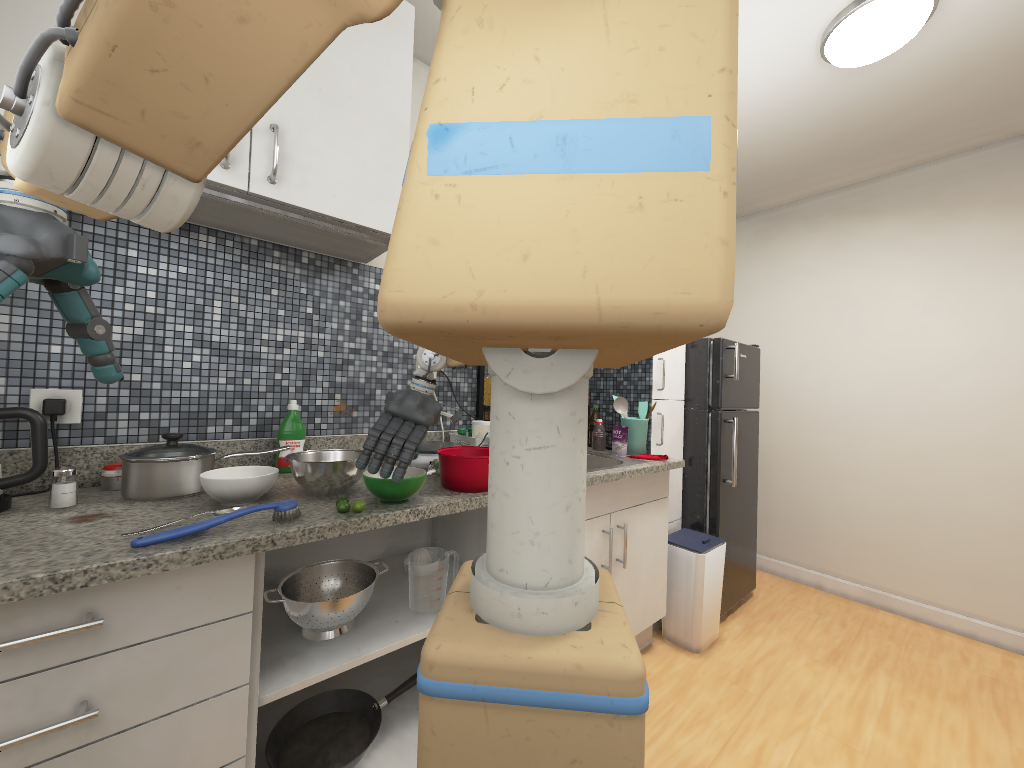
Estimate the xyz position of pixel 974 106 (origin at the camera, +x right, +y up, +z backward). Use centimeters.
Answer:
(202.2, 121.3, -172.0)

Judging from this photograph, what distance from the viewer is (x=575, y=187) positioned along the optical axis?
9.20 inches

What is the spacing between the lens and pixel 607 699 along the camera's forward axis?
0.294 meters

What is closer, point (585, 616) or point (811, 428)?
point (585, 616)

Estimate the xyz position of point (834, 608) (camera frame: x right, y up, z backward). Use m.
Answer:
(1.783, -1.241, -2.175)

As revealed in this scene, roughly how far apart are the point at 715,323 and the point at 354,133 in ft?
3.993

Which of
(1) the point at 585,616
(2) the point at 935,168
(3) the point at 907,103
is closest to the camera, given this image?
(1) the point at 585,616

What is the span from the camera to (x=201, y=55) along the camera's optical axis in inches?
9.62

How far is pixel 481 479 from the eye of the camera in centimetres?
104.5

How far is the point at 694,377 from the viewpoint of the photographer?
2065 millimetres

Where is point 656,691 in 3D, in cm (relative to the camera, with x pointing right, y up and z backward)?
(55.7, -118.5, -151.6)

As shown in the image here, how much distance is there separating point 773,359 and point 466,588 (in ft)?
9.469

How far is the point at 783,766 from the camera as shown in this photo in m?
1.221

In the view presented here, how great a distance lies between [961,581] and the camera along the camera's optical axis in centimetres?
197.0

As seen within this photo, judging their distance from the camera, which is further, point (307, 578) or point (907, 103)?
point (907, 103)

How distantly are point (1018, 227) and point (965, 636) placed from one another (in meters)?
2.005

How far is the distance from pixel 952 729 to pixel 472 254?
2337 mm

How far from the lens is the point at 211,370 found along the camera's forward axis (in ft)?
3.763

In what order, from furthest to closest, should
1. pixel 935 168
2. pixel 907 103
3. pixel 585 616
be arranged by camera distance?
pixel 935 168, pixel 907 103, pixel 585 616

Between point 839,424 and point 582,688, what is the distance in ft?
9.214

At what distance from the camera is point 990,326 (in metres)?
1.933

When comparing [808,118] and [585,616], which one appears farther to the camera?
[808,118]

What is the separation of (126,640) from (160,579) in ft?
0.315
